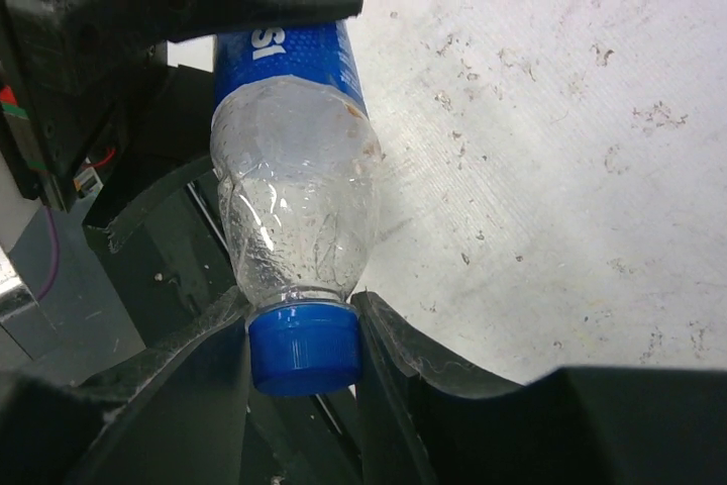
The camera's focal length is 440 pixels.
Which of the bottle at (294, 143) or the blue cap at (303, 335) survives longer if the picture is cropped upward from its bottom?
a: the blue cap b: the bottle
b
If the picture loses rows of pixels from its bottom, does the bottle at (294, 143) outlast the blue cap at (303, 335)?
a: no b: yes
b
